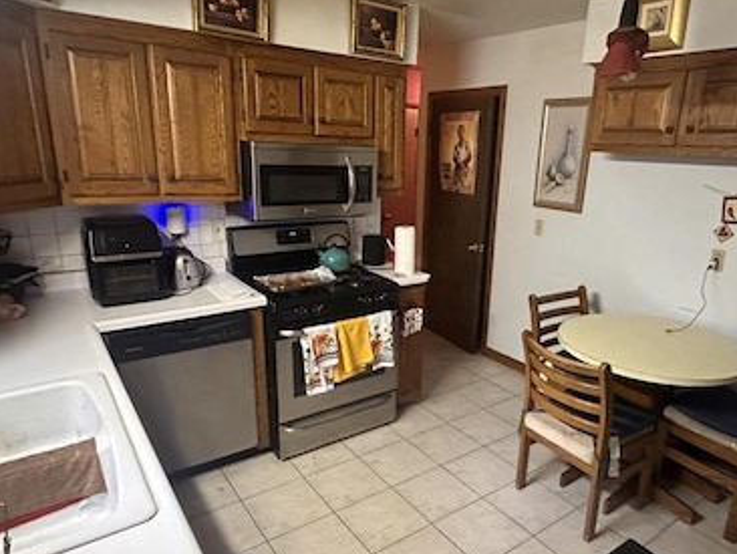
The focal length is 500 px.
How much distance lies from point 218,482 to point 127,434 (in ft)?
4.50

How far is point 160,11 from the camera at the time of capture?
7.76 ft

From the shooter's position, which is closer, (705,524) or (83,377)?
(83,377)

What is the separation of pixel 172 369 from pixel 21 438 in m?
0.79

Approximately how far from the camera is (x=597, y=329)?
245 centimetres

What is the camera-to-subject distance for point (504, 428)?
3.01m

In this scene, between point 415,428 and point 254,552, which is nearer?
point 254,552

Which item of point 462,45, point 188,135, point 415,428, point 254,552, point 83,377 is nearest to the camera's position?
point 83,377

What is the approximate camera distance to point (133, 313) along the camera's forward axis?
232 cm

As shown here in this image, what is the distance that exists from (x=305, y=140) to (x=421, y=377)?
1731 mm

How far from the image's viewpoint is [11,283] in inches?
90.2

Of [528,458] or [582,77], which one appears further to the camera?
[582,77]

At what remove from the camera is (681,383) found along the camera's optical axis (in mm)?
1883

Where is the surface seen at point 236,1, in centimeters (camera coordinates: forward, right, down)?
(247, -58, -126)

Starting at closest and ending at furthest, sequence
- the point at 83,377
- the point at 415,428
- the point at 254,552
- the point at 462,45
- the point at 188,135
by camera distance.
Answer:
1. the point at 83,377
2. the point at 254,552
3. the point at 188,135
4. the point at 415,428
5. the point at 462,45

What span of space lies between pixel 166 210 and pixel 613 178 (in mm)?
2569

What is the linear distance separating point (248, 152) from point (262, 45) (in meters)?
0.52

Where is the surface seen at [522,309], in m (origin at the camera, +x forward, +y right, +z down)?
(3.68, 1.19, 0.25)

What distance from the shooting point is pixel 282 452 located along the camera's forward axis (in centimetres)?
270

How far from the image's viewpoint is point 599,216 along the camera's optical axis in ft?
10.1

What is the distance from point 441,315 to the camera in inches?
173

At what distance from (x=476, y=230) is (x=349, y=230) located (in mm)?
1212

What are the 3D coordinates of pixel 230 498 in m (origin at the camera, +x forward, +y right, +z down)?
(2.44, -0.64, 1.07)
